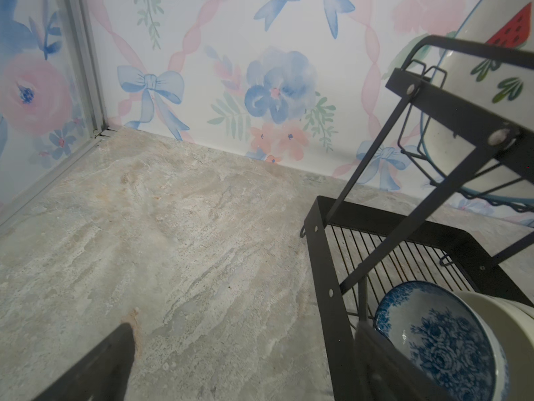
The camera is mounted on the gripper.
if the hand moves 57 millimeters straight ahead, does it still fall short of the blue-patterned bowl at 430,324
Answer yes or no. Yes.
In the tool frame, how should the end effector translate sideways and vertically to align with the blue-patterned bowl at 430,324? The gripper should go 21.3 centimeters to the right and 13.8 centimeters down.
